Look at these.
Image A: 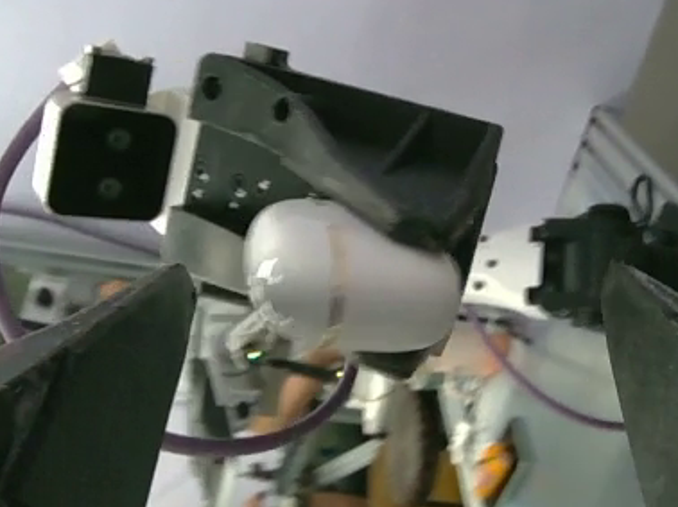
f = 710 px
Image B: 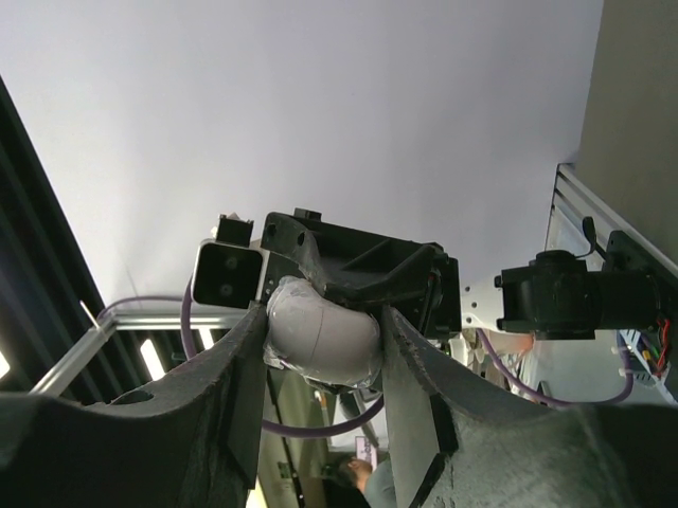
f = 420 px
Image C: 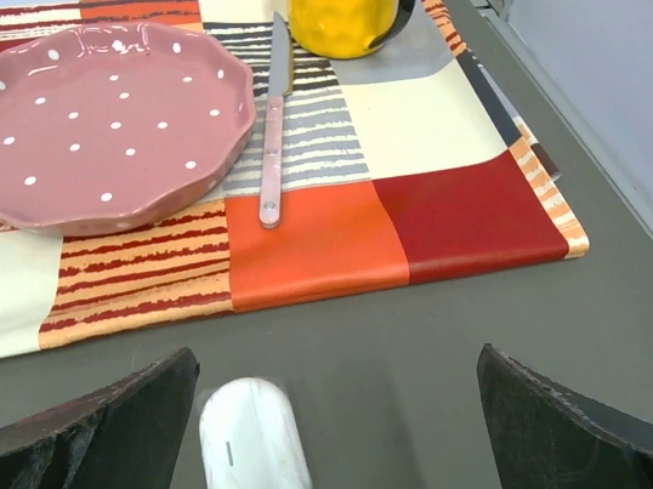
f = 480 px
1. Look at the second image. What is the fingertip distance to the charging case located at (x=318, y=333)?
approx 0.9 inches
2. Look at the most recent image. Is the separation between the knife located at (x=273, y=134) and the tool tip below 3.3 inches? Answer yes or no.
no
